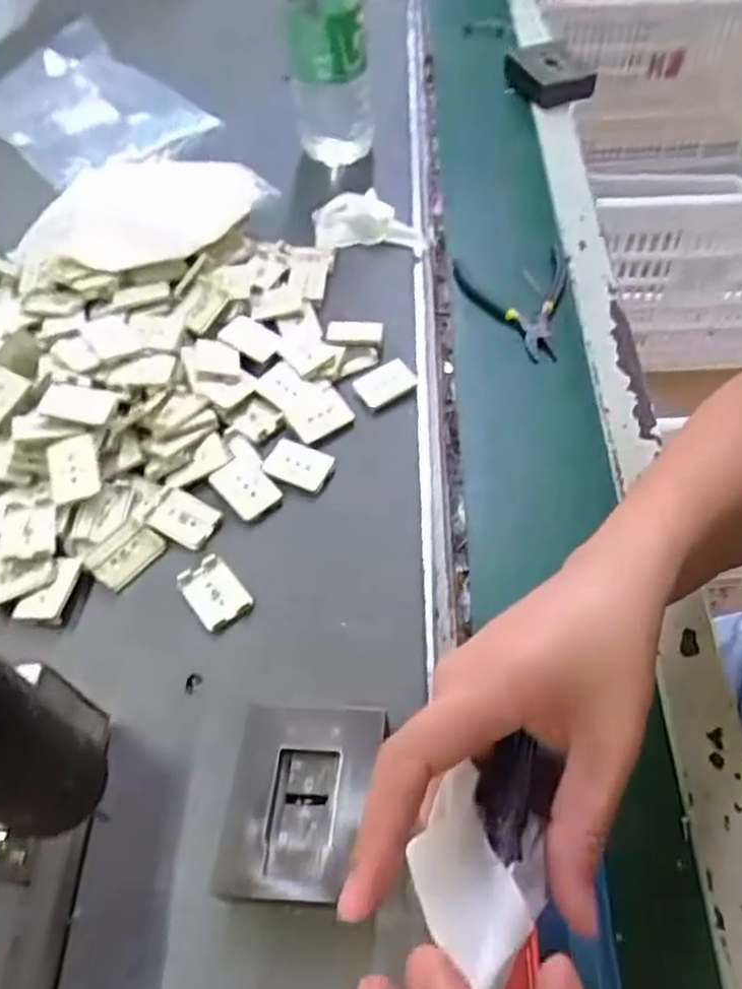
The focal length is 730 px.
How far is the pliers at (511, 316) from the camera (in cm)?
58.6
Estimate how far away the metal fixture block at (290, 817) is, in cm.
33.0
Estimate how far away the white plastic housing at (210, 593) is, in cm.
40.0
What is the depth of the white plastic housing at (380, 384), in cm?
48.7
